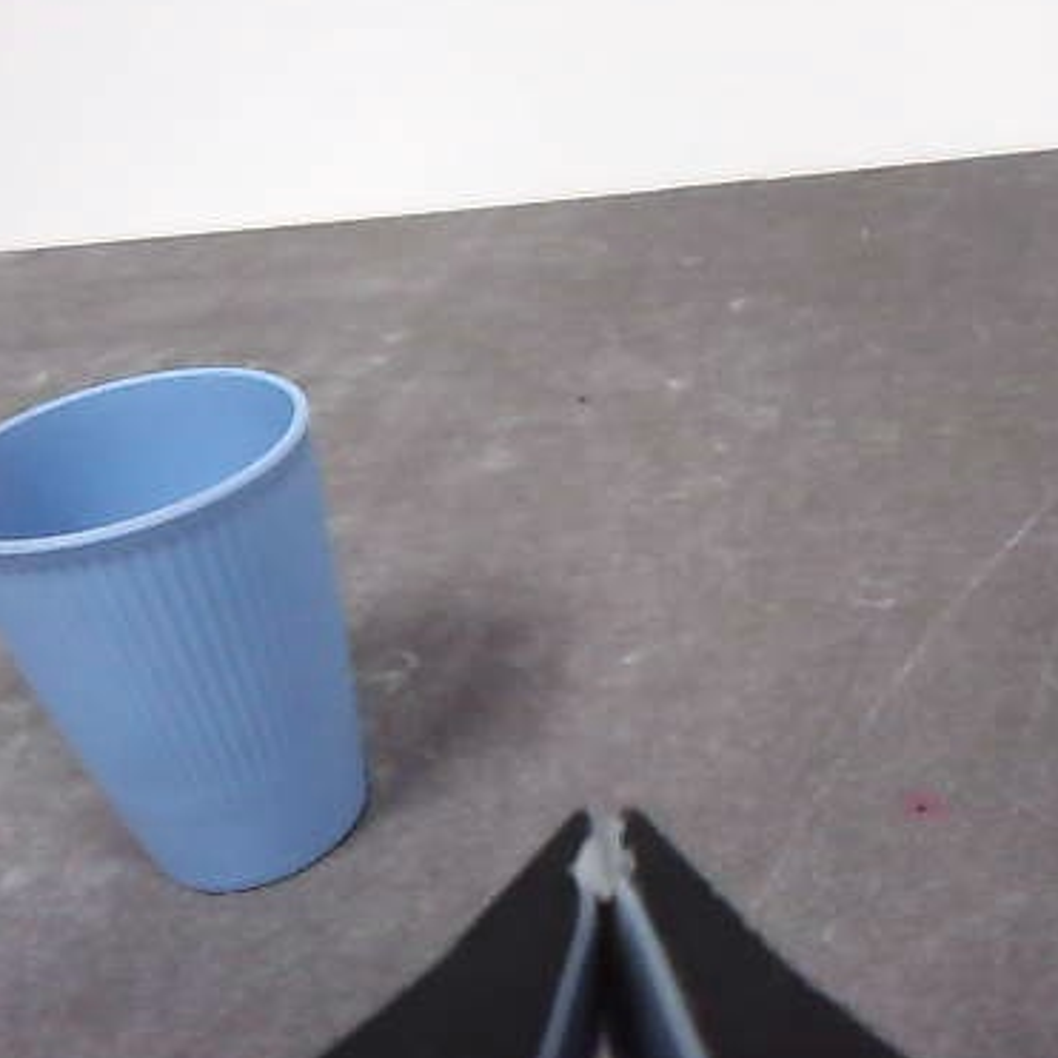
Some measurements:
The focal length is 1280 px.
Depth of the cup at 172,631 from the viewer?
About 26.3cm
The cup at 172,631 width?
About 7.1cm
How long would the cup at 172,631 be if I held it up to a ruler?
About 12.4cm
